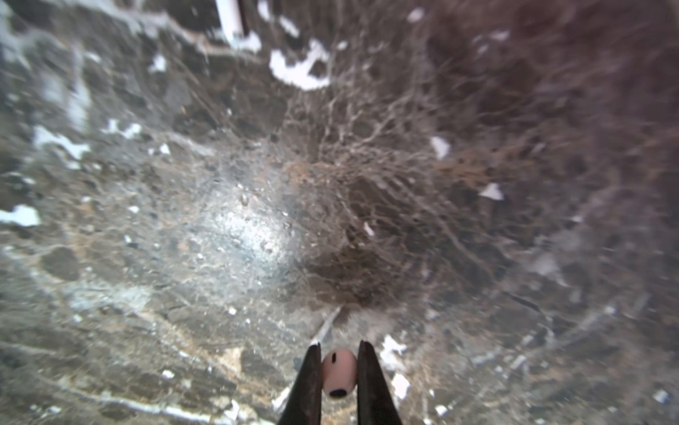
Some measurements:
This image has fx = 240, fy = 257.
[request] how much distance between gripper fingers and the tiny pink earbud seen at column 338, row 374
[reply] 12mm
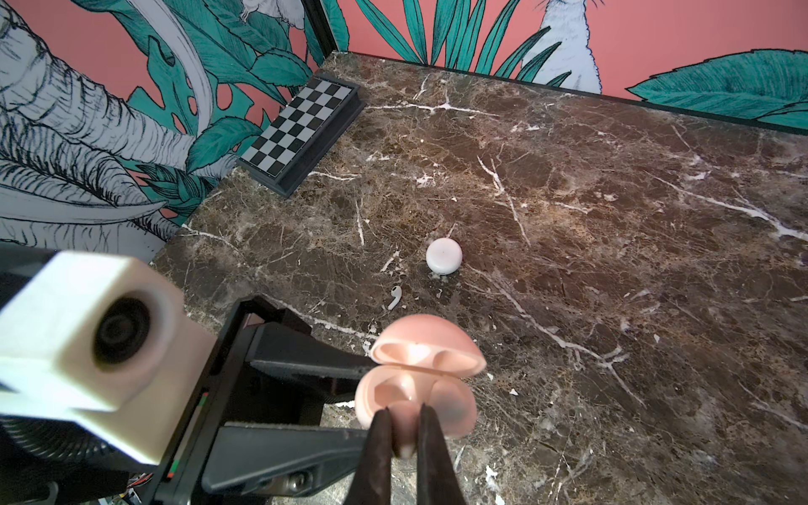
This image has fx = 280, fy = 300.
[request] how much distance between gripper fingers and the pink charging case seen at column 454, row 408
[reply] 28mm
